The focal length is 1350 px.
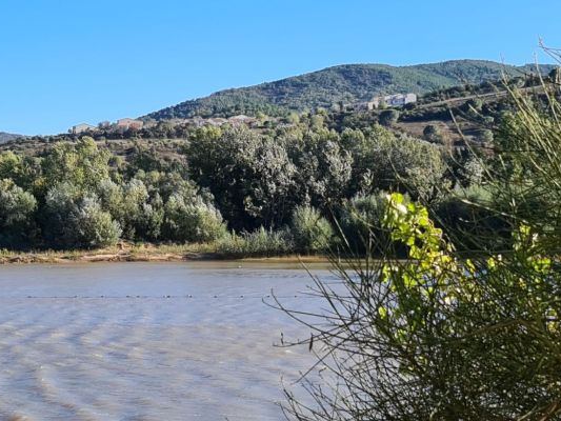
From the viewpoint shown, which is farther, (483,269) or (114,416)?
(114,416)

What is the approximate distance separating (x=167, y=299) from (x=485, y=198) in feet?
67.7

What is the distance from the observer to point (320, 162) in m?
41.7

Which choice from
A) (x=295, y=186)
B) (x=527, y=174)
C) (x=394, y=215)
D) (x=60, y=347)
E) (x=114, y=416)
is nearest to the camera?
(x=527, y=174)

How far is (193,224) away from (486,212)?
38.5 m

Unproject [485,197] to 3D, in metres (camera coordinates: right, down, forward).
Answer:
(0.63, -0.04, 4.12)

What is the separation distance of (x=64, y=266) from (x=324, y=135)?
1033 centimetres

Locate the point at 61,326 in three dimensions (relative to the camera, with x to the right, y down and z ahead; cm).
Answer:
(-311, 166, 1921)

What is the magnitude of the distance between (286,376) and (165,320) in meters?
7.26

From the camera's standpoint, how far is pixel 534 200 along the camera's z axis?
3.63 meters

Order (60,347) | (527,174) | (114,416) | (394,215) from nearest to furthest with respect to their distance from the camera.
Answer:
(527,174) → (394,215) → (114,416) → (60,347)

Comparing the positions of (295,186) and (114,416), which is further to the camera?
(295,186)

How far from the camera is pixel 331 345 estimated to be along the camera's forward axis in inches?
160

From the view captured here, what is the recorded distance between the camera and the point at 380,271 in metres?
4.09

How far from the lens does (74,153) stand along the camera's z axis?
1982 inches

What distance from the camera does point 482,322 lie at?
3.49 metres

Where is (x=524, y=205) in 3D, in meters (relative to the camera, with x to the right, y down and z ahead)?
(0.66, -0.01, 3.64)

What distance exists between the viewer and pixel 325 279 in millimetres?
24982

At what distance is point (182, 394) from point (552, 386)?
32.3 ft

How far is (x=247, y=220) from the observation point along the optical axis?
1730 inches

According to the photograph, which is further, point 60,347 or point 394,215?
point 60,347

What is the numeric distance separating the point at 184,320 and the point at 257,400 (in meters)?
7.84

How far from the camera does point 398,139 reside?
143ft
